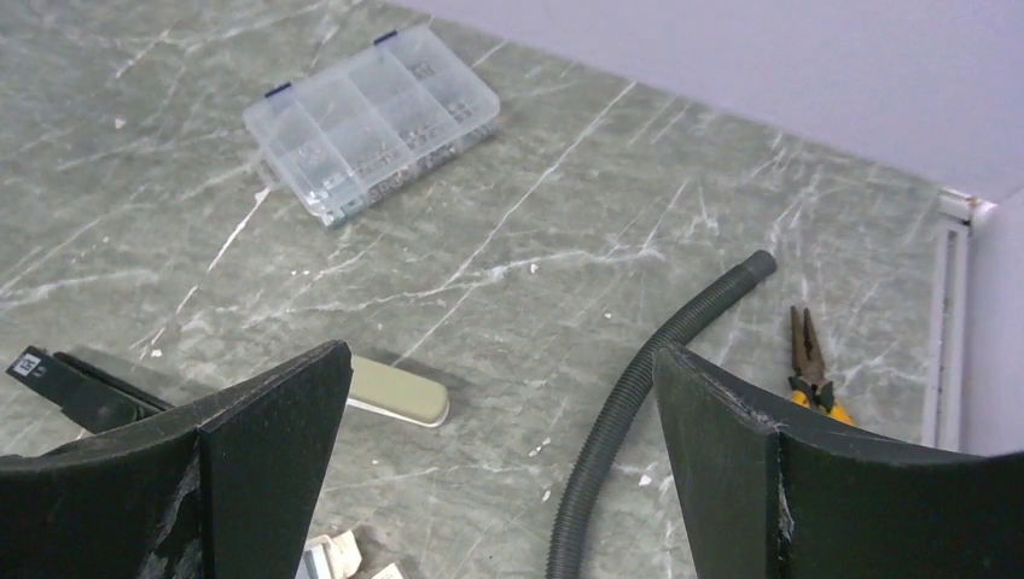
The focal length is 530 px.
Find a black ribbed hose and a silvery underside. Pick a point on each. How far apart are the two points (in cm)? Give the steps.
Black ribbed hose: pixel (640, 398), depth ~ 39.5 cm
Silvery underside: pixel (393, 392), depth ~ 37.0 cm
Gap in the image plane ~ 18.1 cm
Depth gap = 39.5 - 37.0 = 2.5 cm
Total distance = sqrt(gap in the image plane**2 + depth gap**2) = sqrt(18.1**2 + 2.5**2) = 18.3 cm
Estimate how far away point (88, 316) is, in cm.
43.0
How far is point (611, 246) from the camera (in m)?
0.477
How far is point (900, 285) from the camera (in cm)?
47.1
